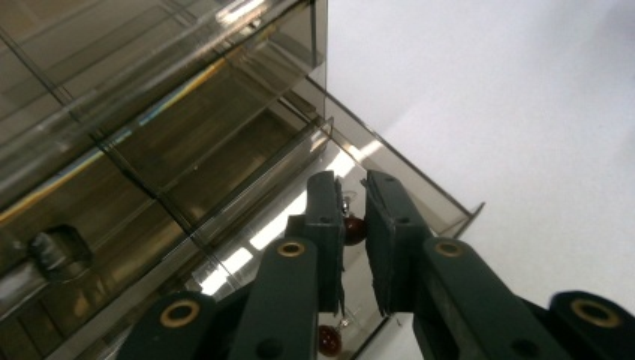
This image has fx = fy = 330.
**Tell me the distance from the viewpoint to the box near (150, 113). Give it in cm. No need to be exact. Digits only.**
8

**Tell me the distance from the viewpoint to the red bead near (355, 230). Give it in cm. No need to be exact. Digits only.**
10

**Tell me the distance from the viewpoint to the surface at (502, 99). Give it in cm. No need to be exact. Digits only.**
21

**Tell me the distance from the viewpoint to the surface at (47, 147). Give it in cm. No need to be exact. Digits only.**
7

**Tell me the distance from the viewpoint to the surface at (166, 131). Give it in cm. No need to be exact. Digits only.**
9

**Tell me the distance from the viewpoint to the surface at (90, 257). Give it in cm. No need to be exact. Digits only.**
8

